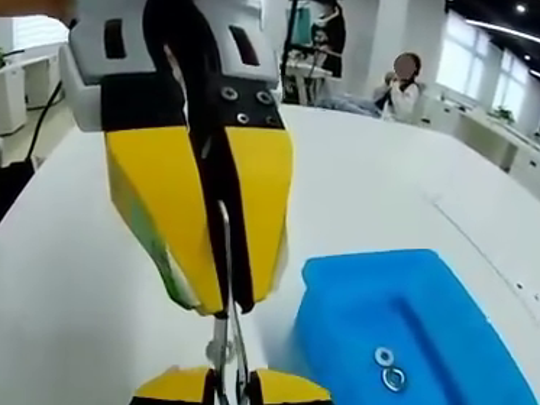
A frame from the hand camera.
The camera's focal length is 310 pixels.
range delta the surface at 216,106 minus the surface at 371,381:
-8 cm
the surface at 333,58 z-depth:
235 cm
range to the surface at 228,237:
7 cm
